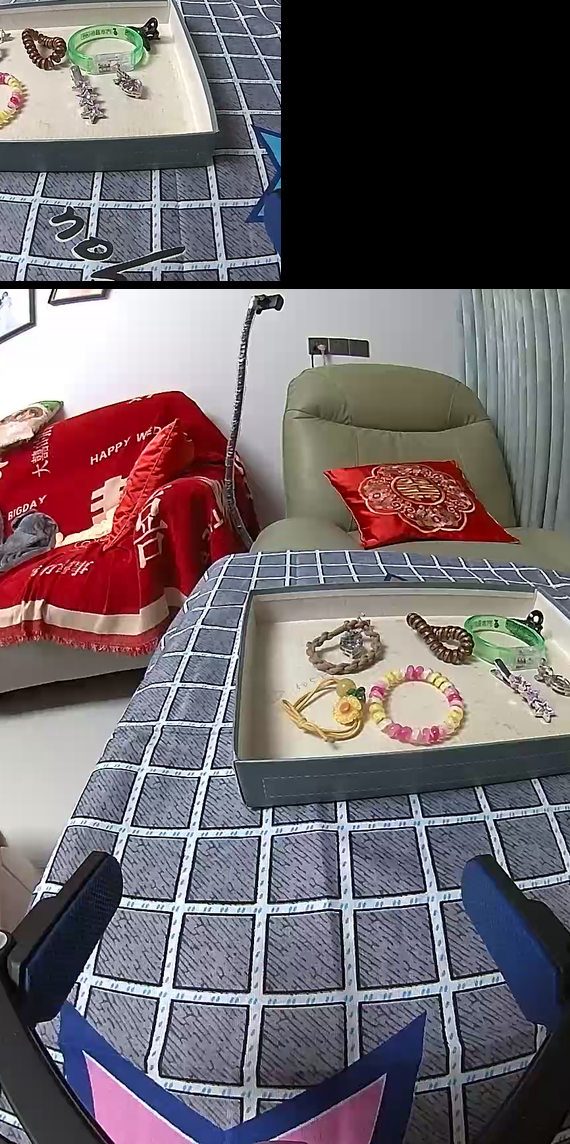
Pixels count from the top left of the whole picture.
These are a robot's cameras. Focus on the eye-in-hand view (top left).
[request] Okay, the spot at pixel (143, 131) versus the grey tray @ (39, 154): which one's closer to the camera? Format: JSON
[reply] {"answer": "grey tray @ (39, 154)"}
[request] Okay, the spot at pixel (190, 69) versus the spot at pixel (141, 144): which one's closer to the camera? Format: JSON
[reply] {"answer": "spot at pixel (141, 144)"}
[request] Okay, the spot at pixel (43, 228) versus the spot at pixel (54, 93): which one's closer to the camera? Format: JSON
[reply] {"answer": "spot at pixel (43, 228)"}
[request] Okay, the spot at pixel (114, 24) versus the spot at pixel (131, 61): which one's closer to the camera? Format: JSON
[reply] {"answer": "spot at pixel (131, 61)"}
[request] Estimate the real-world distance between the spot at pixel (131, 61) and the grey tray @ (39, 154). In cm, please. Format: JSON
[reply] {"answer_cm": 13.5}
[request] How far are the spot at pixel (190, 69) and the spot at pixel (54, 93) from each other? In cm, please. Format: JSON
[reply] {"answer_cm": 12.1}
